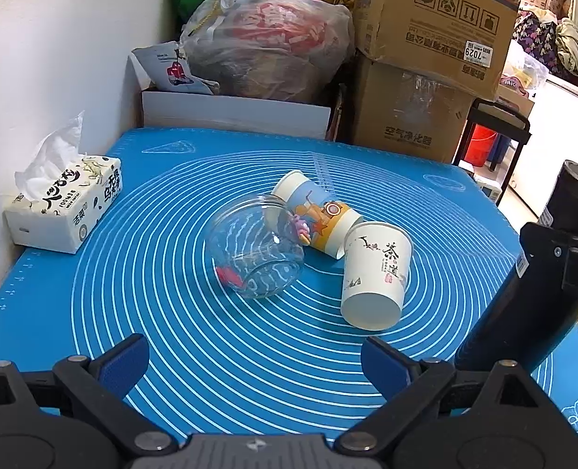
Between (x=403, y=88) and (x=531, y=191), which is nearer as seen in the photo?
(x=403, y=88)

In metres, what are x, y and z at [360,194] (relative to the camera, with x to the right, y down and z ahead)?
(0.103, -0.058, 0.492)

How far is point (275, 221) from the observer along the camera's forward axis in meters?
0.283

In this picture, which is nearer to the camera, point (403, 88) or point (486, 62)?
point (486, 62)

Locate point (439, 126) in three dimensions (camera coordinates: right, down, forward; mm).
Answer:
(325, -234, 675)

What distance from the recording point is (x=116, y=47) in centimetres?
47.8

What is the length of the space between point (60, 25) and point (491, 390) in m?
0.503

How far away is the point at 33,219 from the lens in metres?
0.277

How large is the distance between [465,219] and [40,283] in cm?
55.9

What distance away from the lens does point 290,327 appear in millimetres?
281

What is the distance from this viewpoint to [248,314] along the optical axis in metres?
0.285

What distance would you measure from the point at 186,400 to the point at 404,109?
662mm

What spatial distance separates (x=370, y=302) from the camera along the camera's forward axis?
0.266 metres

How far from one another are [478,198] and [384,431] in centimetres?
61.5

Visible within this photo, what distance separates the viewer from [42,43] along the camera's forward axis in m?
0.281

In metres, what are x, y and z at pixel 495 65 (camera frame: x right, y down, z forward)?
(0.389, -0.319, 0.512)

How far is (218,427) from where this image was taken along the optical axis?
0.658 feet

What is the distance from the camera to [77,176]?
1.052 feet

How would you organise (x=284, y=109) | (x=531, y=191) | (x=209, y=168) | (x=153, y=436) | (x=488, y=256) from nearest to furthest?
(x=153, y=436), (x=488, y=256), (x=209, y=168), (x=284, y=109), (x=531, y=191)

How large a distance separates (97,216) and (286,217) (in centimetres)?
21.7

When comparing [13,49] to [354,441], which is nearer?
[354,441]

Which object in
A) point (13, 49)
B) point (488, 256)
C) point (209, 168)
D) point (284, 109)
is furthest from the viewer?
point (284, 109)

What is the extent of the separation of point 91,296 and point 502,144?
259.0 cm
